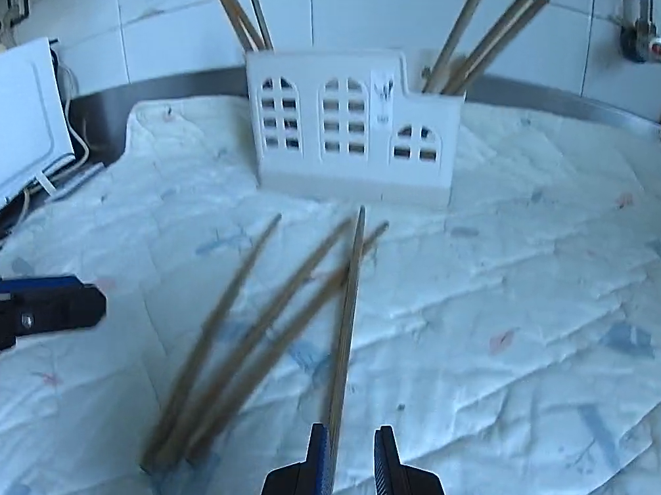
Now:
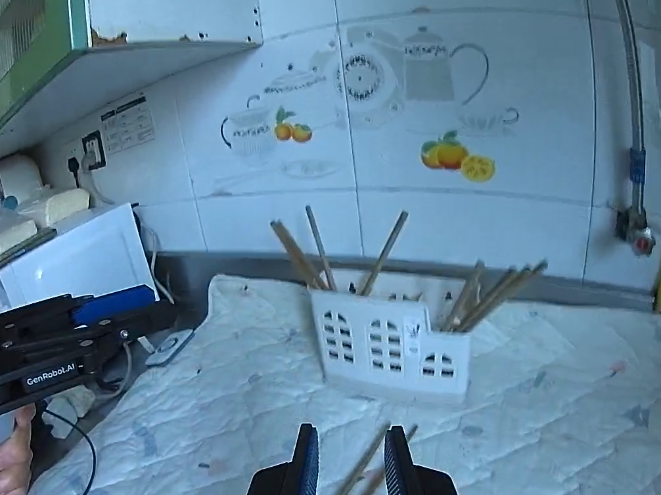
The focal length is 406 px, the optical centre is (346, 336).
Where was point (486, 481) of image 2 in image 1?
[497, 288]
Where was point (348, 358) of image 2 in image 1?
[292, 142]
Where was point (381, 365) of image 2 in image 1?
[337, 148]
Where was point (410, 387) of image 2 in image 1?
[377, 178]
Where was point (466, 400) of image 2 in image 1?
[450, 203]
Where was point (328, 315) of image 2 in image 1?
[268, 84]
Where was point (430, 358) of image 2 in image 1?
[406, 131]
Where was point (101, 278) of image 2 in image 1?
[5, 120]
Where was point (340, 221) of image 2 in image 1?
[289, 21]
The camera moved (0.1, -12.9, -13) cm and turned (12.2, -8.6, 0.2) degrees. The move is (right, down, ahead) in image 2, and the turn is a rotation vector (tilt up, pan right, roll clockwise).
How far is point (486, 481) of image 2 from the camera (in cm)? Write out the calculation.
Same point in image 1: (497, 288)
Lens distortion: too large to triangulate
Depth ≈ 38.1 cm
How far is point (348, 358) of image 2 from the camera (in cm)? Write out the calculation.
Same point in image 1: (292, 142)
Lens distortion: too large to triangulate
Depth ≈ 50.3 cm
